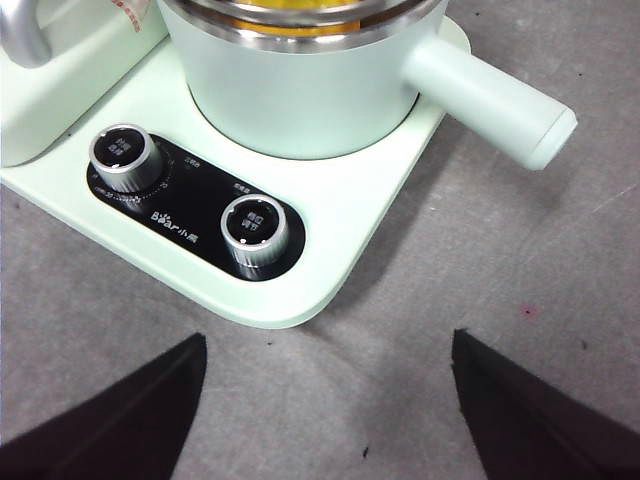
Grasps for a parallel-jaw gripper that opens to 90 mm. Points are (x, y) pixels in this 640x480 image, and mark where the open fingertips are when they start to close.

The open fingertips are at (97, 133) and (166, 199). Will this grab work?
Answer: Yes

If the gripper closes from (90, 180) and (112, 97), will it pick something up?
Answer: No

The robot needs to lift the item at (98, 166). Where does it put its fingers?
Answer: [[84, 189], [176, 143]]

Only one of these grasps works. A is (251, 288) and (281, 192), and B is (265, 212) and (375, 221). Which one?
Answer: A

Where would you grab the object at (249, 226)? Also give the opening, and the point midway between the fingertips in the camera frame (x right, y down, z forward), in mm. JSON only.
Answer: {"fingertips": [[202, 221], [311, 253]], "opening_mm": 61, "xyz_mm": [-38, 0, 240]}

